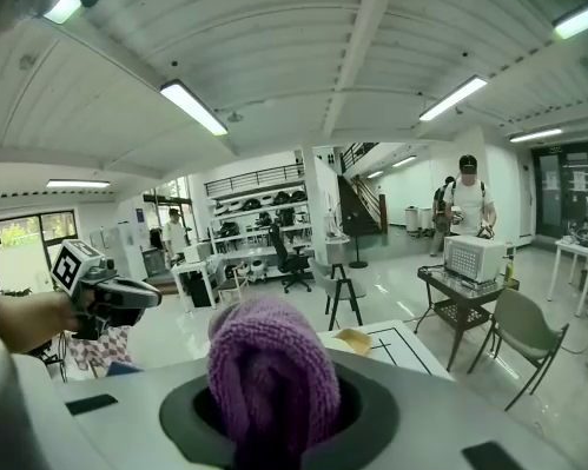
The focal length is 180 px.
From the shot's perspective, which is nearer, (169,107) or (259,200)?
(169,107)

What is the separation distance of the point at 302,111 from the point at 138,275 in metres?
5.908

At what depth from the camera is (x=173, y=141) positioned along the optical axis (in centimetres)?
271.5

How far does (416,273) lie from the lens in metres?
2.885

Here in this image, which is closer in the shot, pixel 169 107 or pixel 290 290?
pixel 169 107

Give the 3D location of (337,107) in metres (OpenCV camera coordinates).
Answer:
(0.707, -2.027, 2.563)

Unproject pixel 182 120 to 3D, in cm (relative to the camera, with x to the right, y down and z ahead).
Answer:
(-163.8, -178.4, 221.6)

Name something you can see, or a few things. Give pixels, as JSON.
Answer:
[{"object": "purple knitted cloth", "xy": [271, 396]}]

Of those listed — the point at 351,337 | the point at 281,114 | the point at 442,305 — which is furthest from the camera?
the point at 281,114

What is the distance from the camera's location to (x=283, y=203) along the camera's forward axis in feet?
11.563

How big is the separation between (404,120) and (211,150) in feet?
13.803

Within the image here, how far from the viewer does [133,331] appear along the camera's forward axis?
2.063 meters

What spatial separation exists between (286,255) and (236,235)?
1248 mm

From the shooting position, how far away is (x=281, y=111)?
2.745 meters

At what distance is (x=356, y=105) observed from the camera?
9.147 ft

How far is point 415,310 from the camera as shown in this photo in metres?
1.887

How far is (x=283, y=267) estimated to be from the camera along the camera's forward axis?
3.147m

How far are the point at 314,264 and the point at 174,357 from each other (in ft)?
6.521
